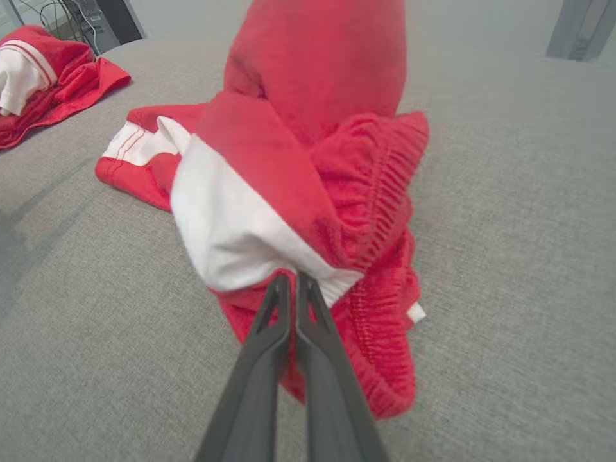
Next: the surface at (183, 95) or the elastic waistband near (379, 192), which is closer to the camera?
The elastic waistband near (379, 192).

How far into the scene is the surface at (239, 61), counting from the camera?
11.7 cm.

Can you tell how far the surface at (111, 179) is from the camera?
22.5 cm.

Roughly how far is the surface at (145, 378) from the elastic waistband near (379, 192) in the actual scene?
13.5 cm.

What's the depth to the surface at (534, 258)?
14.6 cm.

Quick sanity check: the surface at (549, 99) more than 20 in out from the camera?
No.

